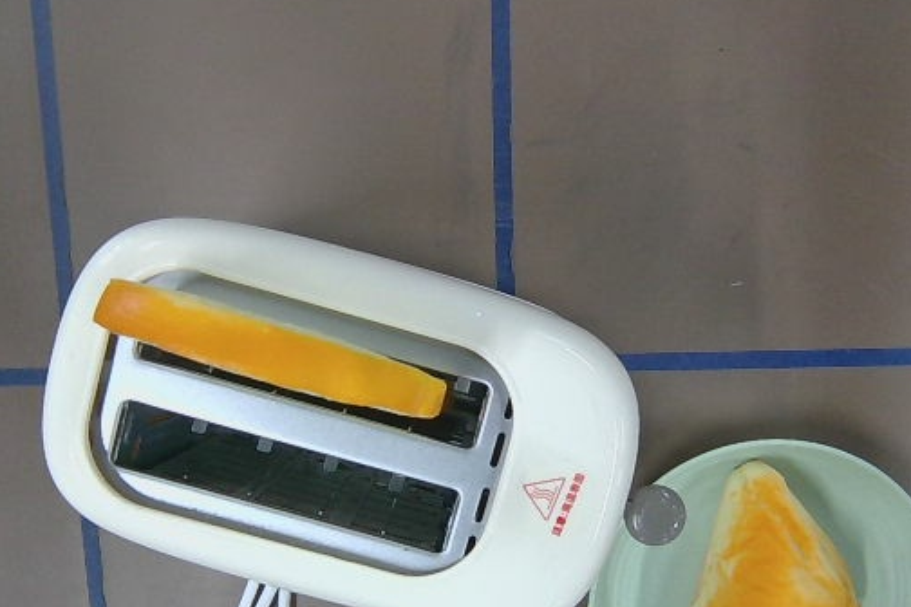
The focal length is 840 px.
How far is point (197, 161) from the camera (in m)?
0.45
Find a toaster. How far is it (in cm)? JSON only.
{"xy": [472, 517], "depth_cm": 31.7}
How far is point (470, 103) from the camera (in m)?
0.45
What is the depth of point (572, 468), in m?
0.31
